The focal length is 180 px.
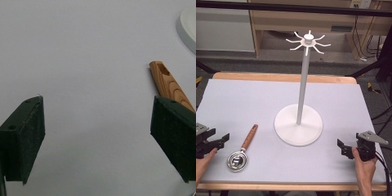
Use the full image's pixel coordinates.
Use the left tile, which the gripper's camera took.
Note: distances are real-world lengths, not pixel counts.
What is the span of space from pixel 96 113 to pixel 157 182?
0.236 ft

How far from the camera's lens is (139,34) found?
0.260 meters

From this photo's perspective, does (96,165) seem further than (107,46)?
No

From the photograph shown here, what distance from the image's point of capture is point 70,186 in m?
0.121

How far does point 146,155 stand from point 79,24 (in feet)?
0.639

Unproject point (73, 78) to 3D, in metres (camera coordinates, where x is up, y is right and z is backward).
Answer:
(0.020, -0.026, -0.185)

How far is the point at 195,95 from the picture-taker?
201mm

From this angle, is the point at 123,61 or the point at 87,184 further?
the point at 123,61

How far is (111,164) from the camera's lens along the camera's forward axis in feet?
0.448

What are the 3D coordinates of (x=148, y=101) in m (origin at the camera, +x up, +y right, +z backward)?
(-0.004, 0.050, -0.183)

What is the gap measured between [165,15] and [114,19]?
9.8 centimetres

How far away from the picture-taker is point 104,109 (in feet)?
0.550

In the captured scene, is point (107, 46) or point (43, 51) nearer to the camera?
point (43, 51)

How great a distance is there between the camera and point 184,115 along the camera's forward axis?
8.2 cm

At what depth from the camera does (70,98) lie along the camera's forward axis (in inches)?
6.62

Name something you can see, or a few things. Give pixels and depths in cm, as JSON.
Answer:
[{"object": "handle", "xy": [168, 83], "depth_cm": 18.1}]

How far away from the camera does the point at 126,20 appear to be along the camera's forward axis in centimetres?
27.9

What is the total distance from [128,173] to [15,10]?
262mm
